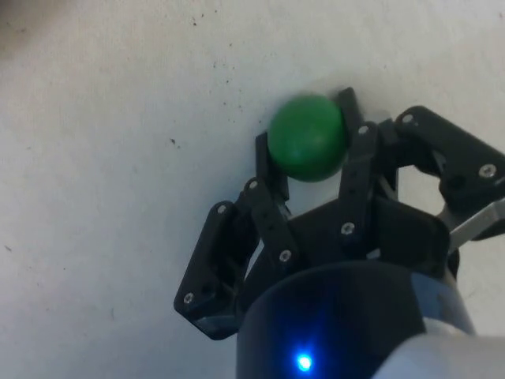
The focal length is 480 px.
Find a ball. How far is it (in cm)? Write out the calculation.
Position in the image: (308, 138)
Edges: (301, 96), (313, 182)
Span in the image = √((313 - 301)² + (182 - 96)²) = 87 px
Real span ≈ 4.3 cm
Distance = focal length · real span / span in the image = 480 · 4.3 / 87 = 23.7 cm
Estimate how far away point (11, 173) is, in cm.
26.6
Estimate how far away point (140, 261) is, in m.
0.314
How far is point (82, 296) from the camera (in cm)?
32.8
